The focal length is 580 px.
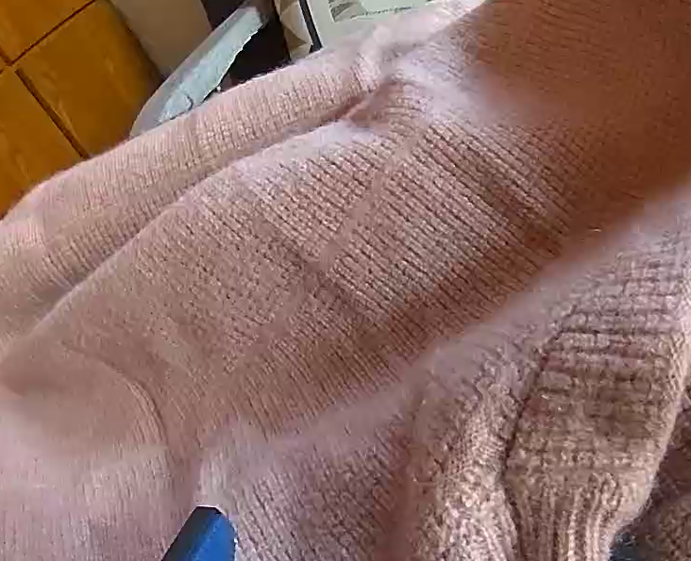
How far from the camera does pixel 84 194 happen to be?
24.5cm

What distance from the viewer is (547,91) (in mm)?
179

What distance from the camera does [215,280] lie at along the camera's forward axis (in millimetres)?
196

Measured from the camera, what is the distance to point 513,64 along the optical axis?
18.9cm

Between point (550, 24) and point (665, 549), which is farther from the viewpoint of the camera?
point (550, 24)

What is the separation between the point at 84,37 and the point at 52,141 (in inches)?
11.14

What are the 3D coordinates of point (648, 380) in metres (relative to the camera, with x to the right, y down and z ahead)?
(0.056, 0.017, 0.097)

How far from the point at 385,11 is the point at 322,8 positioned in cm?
9.7

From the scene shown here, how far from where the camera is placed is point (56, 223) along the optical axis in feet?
0.80

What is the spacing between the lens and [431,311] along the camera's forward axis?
0.543ft

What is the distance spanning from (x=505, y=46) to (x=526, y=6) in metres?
0.02

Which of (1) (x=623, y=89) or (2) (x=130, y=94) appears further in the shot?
(2) (x=130, y=94)

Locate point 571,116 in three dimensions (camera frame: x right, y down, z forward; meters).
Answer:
(0.071, -0.054, 0.172)

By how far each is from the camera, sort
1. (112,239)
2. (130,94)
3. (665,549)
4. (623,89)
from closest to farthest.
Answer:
(665,549), (623,89), (112,239), (130,94)

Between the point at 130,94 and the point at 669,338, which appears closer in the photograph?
the point at 669,338

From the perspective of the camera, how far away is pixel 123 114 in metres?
1.26

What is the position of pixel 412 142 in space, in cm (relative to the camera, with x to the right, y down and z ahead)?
(2.1, -4.5, 18.3)

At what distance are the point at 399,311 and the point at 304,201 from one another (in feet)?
0.17

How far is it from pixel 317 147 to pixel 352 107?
3.5 centimetres

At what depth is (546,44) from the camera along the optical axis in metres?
0.18

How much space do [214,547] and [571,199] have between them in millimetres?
133

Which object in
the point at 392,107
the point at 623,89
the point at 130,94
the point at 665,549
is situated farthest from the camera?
the point at 130,94

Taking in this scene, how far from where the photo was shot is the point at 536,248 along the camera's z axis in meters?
0.16
